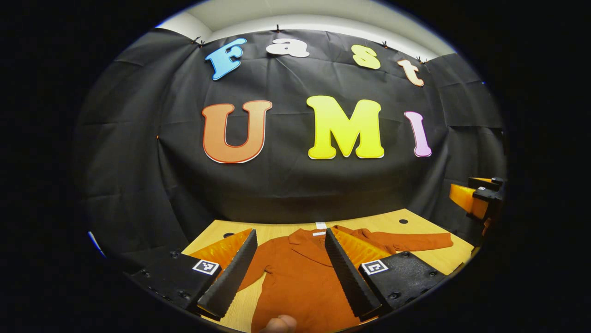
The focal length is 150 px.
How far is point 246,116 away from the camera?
552mm

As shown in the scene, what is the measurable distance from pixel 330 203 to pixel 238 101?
637 millimetres

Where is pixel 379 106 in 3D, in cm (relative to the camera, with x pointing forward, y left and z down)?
(57.3, -41.6, -34.8)

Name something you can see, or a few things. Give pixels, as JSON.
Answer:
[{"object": "wooden table", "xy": [429, 261]}, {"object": "rust-orange garment", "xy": [295, 282]}]

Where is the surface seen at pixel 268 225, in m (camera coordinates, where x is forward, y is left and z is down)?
(0.601, 0.112, 0.279)

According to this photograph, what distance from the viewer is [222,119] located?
54.2 centimetres

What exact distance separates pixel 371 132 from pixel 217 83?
2.531 feet

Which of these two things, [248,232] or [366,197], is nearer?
[248,232]

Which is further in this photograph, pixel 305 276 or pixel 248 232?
pixel 305 276

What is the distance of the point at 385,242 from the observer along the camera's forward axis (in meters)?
0.402

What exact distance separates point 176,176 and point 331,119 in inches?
29.89

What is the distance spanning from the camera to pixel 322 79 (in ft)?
1.851

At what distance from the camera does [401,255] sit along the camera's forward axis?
0.061 m

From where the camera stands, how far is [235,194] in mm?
570

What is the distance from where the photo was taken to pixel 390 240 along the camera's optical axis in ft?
1.344

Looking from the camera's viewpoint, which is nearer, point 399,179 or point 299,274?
point 299,274

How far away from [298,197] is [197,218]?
1.721ft

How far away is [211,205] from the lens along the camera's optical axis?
589 mm
